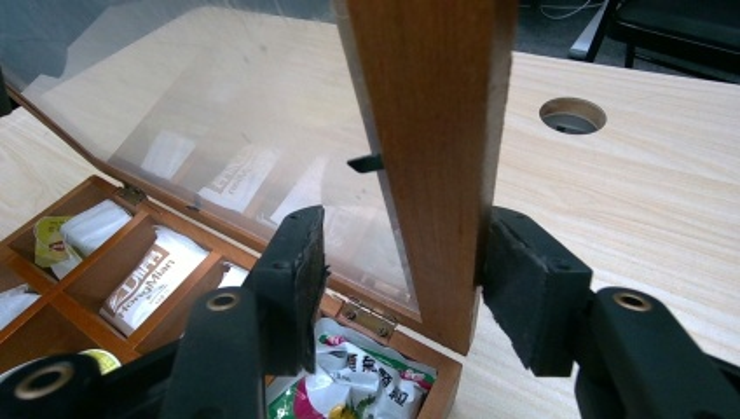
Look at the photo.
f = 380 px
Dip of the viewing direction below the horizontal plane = 50°
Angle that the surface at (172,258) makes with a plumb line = 86°
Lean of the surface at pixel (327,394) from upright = 74°
